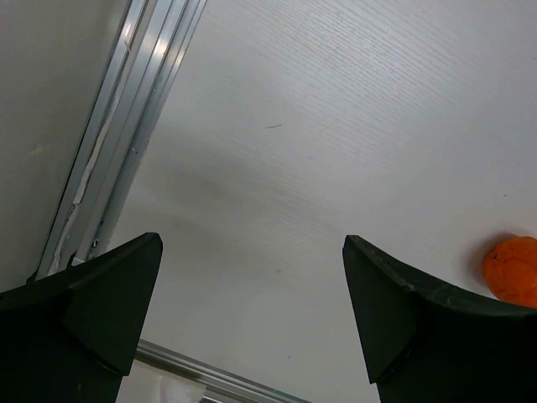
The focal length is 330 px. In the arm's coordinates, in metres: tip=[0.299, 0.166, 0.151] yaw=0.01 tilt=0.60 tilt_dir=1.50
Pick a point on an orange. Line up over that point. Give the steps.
Orange: pixel (513, 270)
Going straight down, the gripper lands at: (248, 176)
Offset right in the picture ≈ 0.219 m
Offset up in the picture ≈ -0.071 m
Picture right, in the arm's axes = (cos(yaw), sin(yaw)) = (cos(0.01), sin(0.01)) = (1.000, 0.010)
Picture up, in the arm's axes = (-sin(yaw), cos(yaw)) = (-0.010, 1.000)
Move = offset right × picture right + offset up × picture up = 0.219 × (1.000, 0.010) + (-0.071) × (-0.010, 1.000) = (0.220, -0.069) m
New position = tip + move = (0.299, 0.166) + (0.220, -0.069) = (0.519, 0.097) m
Distance to move = √(0.220² + (-0.069)²) = 0.231 m
Lined up to begin with (within 0.02 m)? 0.231 ≥ 0.02, so no
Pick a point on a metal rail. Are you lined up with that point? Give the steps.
Metal rail: pixel (126, 117)
Going straight down, the gripper lands at: (248, 176)
Offset right in the picture ≈ -0.104 m
Offset up in the picture ≈ 0.050 m
Picture right, in the arm's axes = (cos(yaw), sin(yaw)) = (cos(0.01), sin(0.01)) = (1.000, 0.010)
Picture up, in the arm's axes = (-sin(yaw), cos(yaw)) = (-0.010, 1.000)
Move = offset right × picture right + offset up × picture up = -0.104 × (1.000, 0.010) + 0.050 × (-0.010, 1.000) = (-0.104, 0.049) m
New position = tip + move = (0.299, 0.166) + (-0.104, 0.049) = (0.195, 0.215) m
Distance to move = √((-0.104)² + 0.049²) = 0.115 m
Lined up (within 0.02 m)? 0.115 ≥ 0.02, so no
